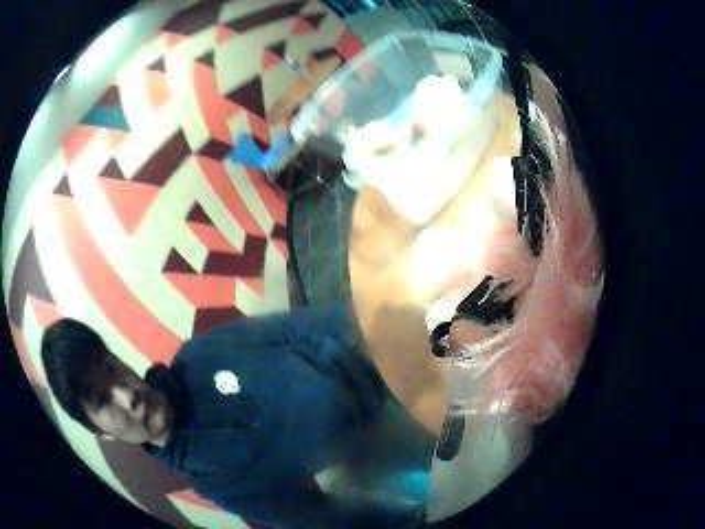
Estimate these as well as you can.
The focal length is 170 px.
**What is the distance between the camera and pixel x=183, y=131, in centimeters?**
121.5 cm

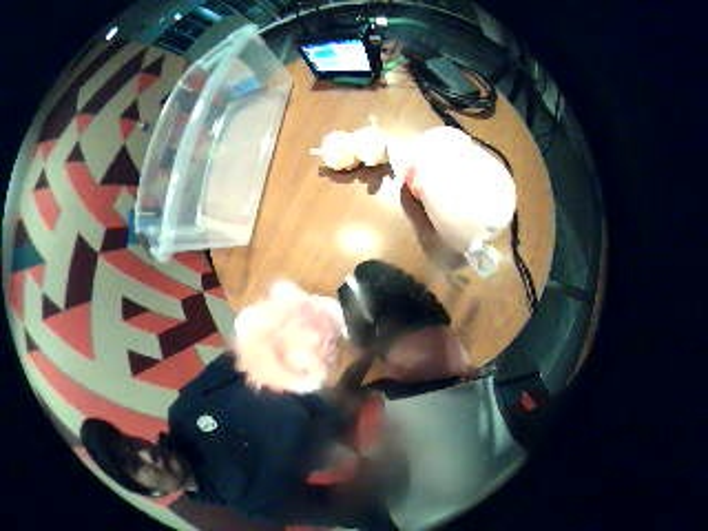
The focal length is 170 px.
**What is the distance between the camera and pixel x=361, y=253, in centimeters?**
26.9 cm

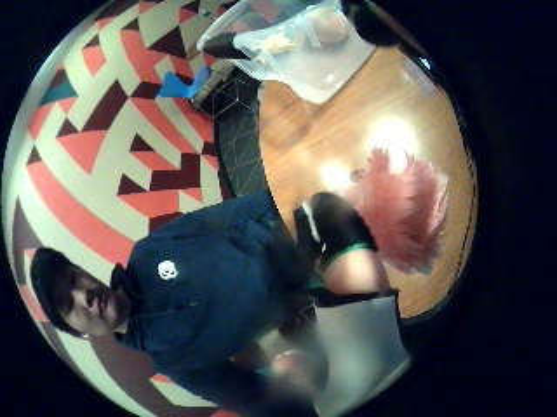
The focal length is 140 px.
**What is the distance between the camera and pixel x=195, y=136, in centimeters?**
179.0 cm

